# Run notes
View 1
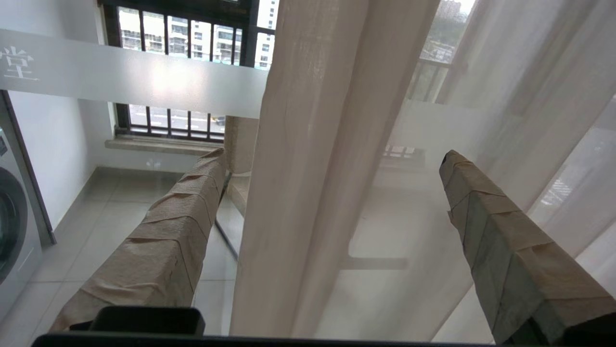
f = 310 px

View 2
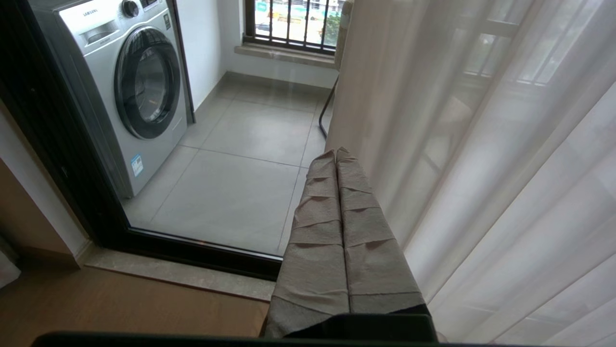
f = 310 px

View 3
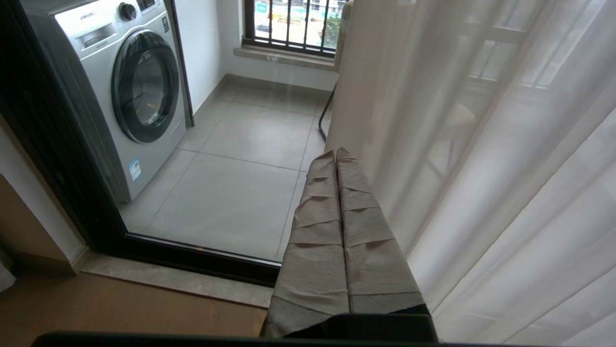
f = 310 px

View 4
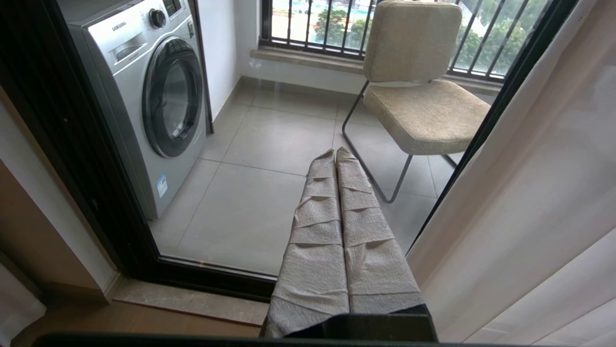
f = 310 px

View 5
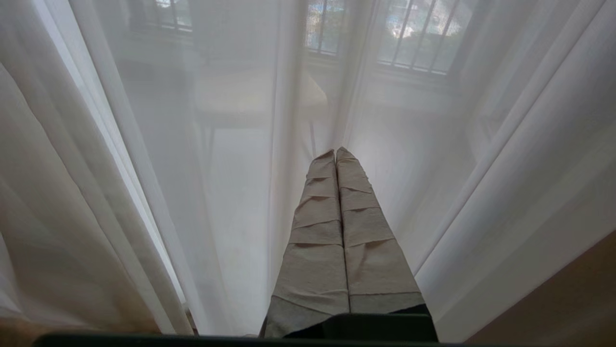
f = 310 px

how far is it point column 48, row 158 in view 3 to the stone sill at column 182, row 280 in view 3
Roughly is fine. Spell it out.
two feet
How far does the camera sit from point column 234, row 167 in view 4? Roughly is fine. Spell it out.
five feet
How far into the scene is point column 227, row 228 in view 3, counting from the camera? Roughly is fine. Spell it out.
five feet
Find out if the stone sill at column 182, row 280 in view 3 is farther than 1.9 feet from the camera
yes
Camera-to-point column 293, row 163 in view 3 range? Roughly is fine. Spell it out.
six feet
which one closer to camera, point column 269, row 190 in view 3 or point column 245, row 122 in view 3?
point column 269, row 190 in view 3
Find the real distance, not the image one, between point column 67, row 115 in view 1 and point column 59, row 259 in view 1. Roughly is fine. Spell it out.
two feet
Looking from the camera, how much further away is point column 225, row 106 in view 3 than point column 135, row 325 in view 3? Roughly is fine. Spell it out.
three feet
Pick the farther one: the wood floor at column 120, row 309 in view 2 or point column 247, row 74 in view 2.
point column 247, row 74 in view 2
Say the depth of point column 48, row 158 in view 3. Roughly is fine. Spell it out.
three feet
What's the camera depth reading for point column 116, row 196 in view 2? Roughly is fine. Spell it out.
four feet
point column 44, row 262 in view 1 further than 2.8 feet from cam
yes
